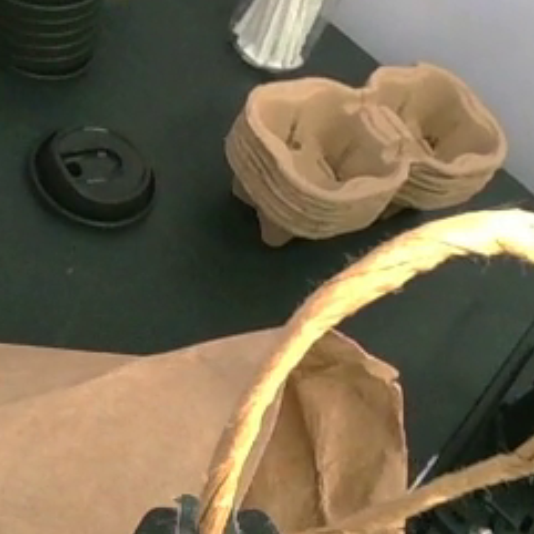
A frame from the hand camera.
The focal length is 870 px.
the black lid located at (94, 178) span across (cm): 8.1
